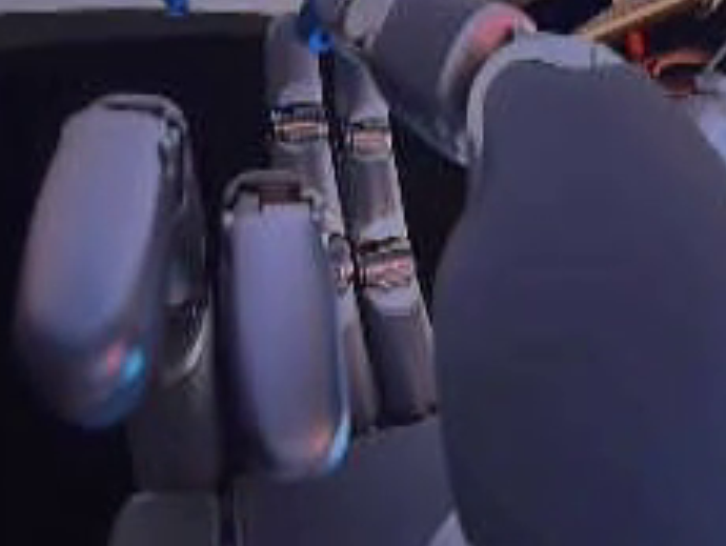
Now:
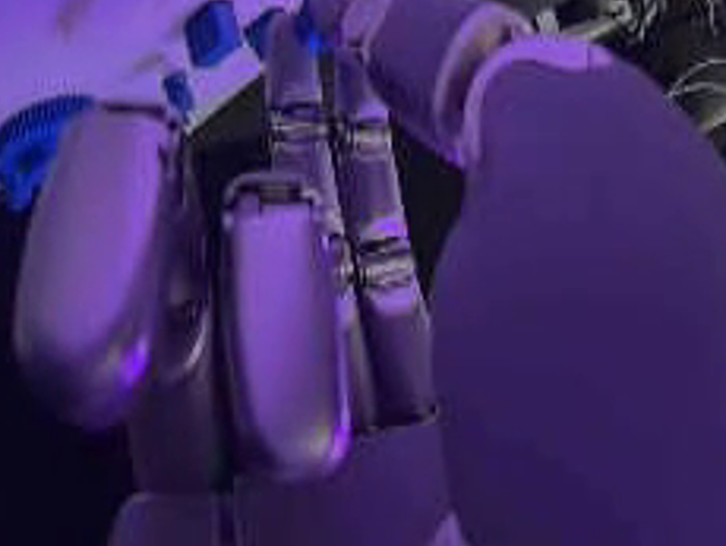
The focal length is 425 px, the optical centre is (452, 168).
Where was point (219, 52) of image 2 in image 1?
out of view
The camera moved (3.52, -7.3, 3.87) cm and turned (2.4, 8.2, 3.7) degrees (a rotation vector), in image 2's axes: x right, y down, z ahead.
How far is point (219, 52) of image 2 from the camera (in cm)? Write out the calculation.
Match in image 1: out of view, so can't triangulate
Depth by eye ≈ 16.0 cm
